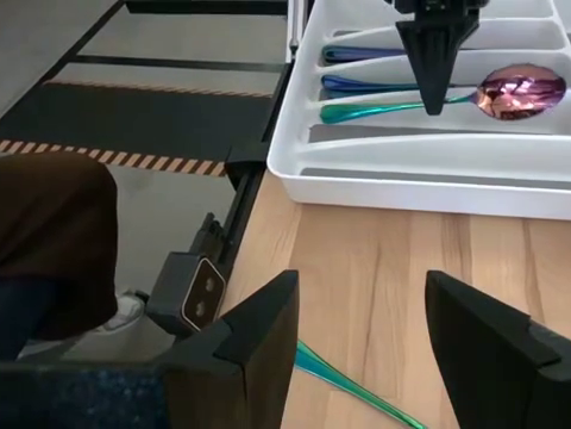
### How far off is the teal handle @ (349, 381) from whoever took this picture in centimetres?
24.9 centimeters

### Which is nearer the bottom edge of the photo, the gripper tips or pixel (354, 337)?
Pixel (354, 337)

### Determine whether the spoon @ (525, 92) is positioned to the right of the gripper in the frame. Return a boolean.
True

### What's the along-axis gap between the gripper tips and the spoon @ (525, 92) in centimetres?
24.9 centimeters

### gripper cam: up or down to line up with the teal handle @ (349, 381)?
Down

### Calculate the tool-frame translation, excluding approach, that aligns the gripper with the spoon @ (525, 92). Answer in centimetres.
Right 15.9 centimeters, up 4.0 centimeters

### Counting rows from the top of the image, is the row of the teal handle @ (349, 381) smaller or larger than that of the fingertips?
Larger

